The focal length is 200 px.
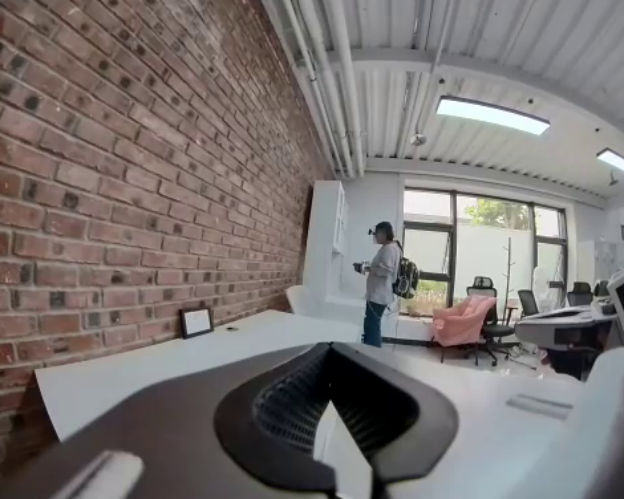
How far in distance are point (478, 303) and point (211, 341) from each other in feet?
9.59

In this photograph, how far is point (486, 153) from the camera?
222.7 centimetres

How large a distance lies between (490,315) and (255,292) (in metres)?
3.12

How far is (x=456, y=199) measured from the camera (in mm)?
2938

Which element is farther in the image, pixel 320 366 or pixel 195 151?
pixel 195 151

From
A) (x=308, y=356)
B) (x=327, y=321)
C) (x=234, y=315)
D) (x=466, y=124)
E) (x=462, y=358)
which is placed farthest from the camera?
(x=462, y=358)

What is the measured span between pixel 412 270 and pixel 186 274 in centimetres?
199.8

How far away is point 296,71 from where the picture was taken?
127.9 cm

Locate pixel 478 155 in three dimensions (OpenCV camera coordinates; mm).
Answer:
(2523, -1458, 2347)

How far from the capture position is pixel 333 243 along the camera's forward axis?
1.82 meters

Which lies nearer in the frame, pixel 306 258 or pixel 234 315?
pixel 234 315

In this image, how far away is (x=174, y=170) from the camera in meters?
0.61

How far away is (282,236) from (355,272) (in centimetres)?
175.4

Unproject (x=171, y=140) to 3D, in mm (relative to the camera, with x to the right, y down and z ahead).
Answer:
(-478, -366, 569)

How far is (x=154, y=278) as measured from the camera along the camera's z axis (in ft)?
1.91

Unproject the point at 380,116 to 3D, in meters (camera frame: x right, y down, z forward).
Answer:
(0.795, -1.616, 2.086)

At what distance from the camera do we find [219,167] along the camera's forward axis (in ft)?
2.68

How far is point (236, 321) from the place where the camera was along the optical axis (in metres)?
0.98

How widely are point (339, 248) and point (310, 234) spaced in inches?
17.80

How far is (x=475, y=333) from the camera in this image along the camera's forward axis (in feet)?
6.36

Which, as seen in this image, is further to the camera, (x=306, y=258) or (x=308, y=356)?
(x=306, y=258)

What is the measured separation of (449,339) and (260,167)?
2751 mm

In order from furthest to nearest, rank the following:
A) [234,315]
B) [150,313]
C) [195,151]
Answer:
[234,315] > [195,151] > [150,313]
